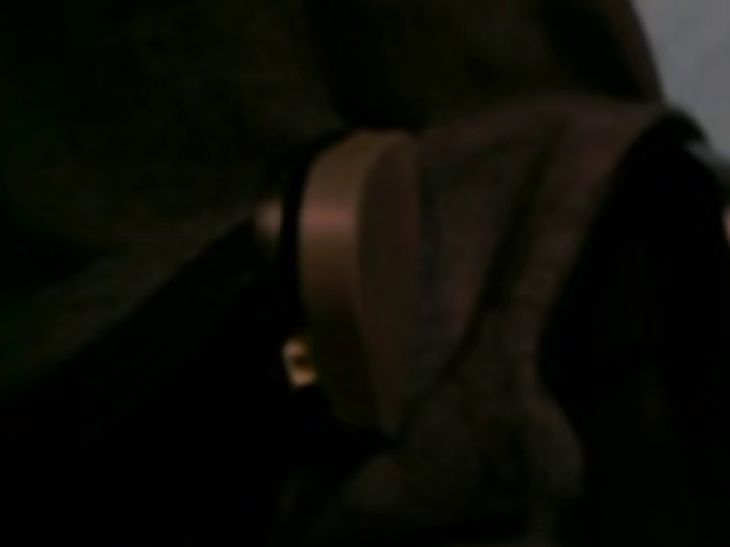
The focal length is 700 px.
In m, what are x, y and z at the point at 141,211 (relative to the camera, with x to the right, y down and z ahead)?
(-0.043, -0.013, 0.154)

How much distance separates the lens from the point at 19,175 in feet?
0.498

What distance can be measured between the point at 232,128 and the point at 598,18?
77mm

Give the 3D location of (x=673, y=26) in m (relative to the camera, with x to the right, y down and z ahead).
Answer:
(0.060, -0.049, 0.127)

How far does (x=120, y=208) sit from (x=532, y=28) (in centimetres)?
8.9

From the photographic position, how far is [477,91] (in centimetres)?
11.7

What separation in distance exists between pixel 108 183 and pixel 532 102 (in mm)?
88

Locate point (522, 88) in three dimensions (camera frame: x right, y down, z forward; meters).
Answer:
(0.027, -0.031, 0.115)

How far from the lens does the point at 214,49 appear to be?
0.487 ft

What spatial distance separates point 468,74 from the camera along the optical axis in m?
0.117

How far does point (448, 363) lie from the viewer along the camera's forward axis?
0.390 feet

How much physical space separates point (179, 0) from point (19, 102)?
0.127 feet

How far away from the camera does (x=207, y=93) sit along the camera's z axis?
15.0 centimetres

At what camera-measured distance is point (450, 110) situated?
0.119 meters

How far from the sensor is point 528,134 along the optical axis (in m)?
0.113

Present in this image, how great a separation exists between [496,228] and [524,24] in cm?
3.5

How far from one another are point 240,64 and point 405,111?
41 millimetres

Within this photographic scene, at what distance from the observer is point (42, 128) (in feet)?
0.515
